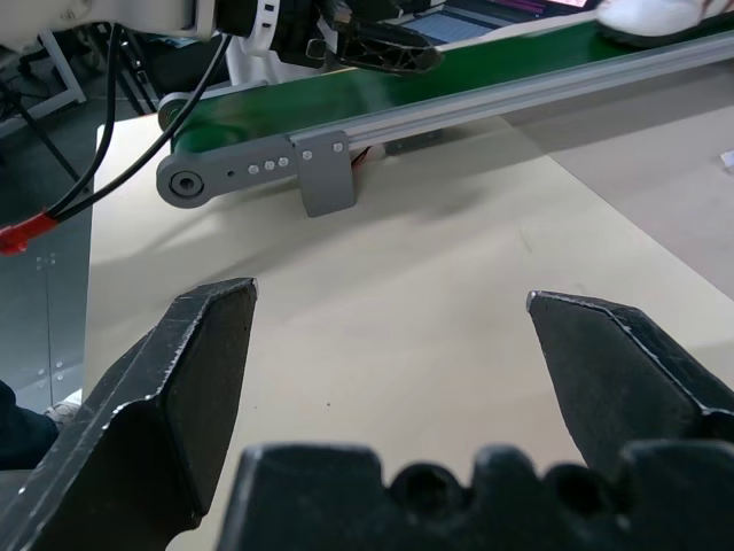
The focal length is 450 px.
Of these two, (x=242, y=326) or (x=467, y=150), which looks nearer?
(x=242, y=326)

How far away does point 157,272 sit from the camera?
0.323 meters

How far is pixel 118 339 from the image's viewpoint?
0.920ft

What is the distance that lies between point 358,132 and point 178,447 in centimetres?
27.5

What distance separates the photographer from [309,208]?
336 mm

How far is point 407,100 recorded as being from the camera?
320 mm

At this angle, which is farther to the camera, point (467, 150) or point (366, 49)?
point (467, 150)

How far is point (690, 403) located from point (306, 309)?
237mm

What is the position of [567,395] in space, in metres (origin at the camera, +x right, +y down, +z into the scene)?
(0.041, 0.024, 0.088)

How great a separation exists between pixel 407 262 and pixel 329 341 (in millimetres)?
81

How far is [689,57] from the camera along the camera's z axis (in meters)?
0.353

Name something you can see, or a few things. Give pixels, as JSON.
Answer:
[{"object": "belt", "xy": [379, 96]}]

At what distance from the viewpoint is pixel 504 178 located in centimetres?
36.0

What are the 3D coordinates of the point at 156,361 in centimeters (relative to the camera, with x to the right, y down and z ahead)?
(-2.8, 1.2, 6.2)

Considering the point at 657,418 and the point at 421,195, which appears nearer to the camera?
the point at 657,418

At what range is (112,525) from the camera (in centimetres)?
5.5

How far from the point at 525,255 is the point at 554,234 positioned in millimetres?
31

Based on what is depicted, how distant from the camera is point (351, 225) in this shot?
336 millimetres
